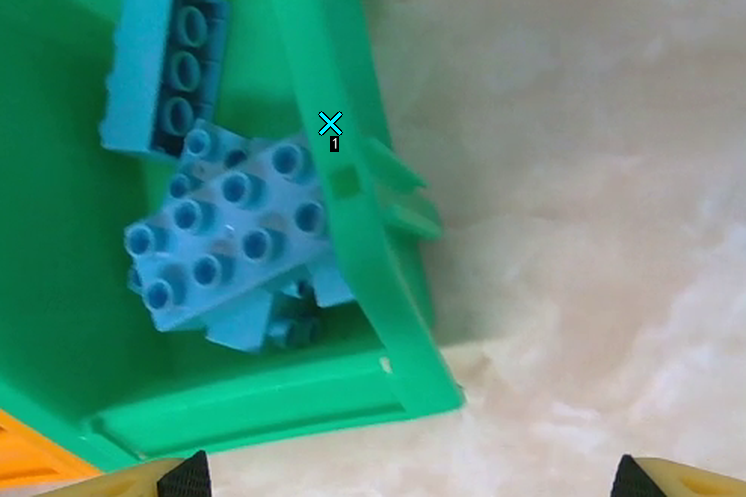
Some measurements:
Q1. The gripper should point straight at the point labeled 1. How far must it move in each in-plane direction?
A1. left: 1.6 centimetres, up: 4.5 centimetres

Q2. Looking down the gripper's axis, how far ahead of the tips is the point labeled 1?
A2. 5.5 centimetres

